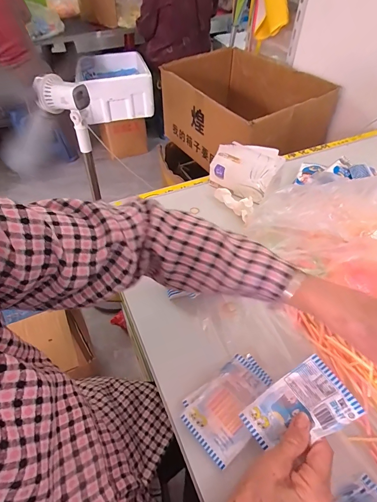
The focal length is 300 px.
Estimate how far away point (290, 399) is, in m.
0.292
